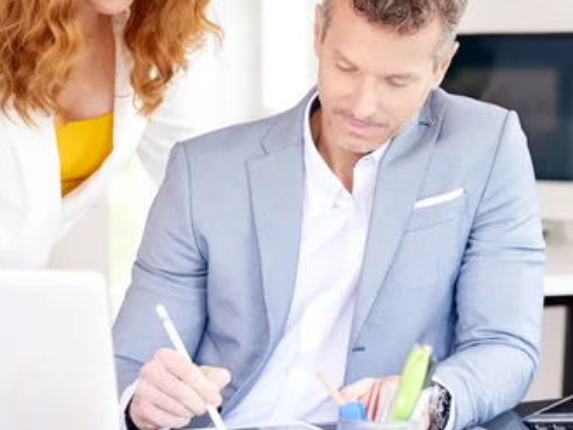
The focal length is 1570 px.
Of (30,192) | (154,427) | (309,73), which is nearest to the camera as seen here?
(154,427)

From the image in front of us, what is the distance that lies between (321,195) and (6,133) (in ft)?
1.80

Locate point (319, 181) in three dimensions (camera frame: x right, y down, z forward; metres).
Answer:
(0.04, -0.04, 2.11)

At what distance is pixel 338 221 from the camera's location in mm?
2099

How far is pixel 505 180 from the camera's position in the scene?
210 cm

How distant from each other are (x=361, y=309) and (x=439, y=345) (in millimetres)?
149

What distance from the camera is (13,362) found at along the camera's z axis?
50.1 inches

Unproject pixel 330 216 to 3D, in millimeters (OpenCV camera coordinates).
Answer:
(58, 2, 2103)

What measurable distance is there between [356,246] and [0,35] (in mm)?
637

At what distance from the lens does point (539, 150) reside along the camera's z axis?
3.97 metres

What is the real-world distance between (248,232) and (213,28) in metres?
0.62

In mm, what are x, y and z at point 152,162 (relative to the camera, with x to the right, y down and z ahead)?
(-239, -93, 2807)

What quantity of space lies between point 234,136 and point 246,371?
12.6 inches

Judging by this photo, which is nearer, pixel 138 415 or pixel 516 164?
pixel 138 415

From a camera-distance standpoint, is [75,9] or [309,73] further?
[309,73]

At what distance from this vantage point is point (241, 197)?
6.80 feet

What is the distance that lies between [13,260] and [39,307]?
1291mm

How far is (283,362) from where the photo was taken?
2068 mm

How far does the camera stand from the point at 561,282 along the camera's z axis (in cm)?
337

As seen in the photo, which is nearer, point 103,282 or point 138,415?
point 103,282

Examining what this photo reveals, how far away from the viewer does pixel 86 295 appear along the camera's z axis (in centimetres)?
123

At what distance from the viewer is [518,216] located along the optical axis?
6.85 ft

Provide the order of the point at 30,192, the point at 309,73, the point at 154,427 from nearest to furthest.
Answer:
the point at 154,427 → the point at 30,192 → the point at 309,73
